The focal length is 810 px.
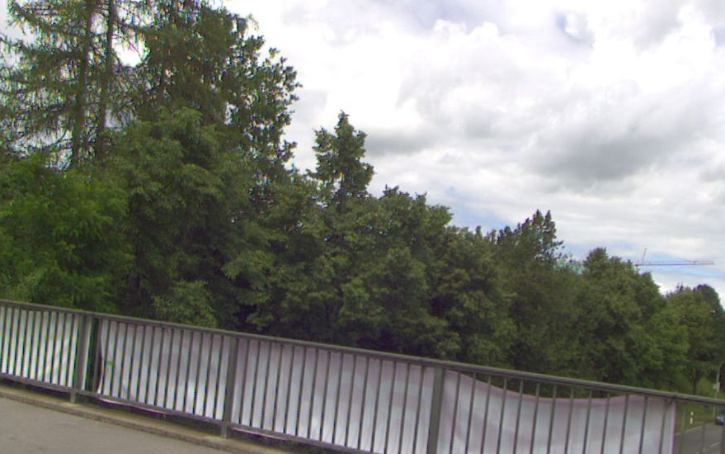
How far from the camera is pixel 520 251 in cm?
4149

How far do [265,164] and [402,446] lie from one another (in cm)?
2446

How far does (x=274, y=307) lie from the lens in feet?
92.5

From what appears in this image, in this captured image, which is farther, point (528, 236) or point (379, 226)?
point (528, 236)

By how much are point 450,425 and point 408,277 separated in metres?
20.0

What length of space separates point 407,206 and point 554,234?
56.2ft

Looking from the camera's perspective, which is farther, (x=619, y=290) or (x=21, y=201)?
(x=619, y=290)

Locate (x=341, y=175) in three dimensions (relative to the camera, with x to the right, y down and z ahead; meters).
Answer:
(-0.78, -1.75, 29.90)

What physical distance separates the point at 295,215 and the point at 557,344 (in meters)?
22.3

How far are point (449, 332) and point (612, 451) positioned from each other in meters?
28.2

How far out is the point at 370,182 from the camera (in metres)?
31.0

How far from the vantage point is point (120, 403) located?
8336mm

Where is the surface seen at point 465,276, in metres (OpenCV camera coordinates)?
(4.29, 1.98, 33.95)

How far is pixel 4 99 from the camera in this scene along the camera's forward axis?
22.8 meters

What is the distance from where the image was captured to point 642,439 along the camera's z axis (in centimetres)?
586

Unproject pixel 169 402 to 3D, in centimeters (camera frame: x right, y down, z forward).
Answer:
(-201, 176, 830)

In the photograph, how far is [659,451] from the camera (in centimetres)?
580

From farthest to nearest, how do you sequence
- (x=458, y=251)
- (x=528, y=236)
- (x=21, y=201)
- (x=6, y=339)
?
(x=528, y=236)
(x=458, y=251)
(x=21, y=201)
(x=6, y=339)

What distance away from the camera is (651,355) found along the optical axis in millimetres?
52899

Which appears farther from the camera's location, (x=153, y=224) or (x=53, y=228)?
(x=153, y=224)

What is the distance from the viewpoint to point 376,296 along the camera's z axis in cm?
2659

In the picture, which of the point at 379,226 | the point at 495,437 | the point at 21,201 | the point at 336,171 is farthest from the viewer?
the point at 336,171

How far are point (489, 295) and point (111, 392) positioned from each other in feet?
90.2
